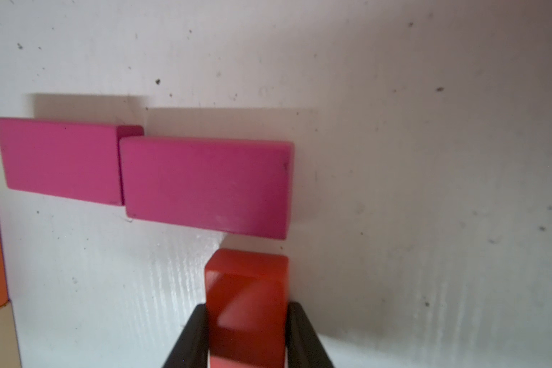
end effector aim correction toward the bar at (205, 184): Left 0.5 inches / up 2.0 inches
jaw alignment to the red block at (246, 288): Right 0.0 inches / up 0.7 inches
